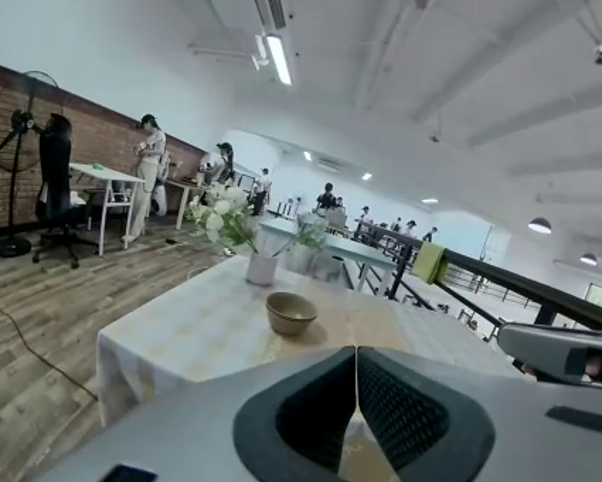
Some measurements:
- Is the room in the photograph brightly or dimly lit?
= Brightly lit
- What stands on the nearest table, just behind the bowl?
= A vase of white flowers
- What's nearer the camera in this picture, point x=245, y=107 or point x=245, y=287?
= point x=245, y=287
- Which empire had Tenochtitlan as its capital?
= The Aztec Empire
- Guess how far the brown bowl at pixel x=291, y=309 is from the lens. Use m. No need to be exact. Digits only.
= 0.5
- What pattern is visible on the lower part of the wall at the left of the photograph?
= A brick pattern
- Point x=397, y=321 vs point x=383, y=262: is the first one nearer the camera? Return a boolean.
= true
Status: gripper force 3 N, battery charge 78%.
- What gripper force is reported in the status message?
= The reported gripper force is 3 N.
